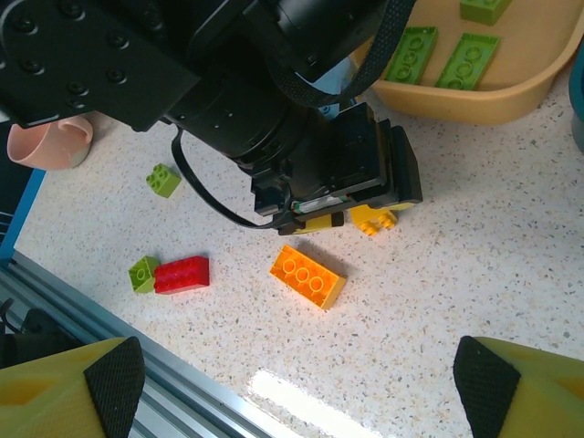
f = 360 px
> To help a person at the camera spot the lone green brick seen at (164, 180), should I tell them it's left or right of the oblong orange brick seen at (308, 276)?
left
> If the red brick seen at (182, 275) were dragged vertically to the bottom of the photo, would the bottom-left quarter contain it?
yes
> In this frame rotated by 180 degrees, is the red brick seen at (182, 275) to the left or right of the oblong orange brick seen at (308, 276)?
right
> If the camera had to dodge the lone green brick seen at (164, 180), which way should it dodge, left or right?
right
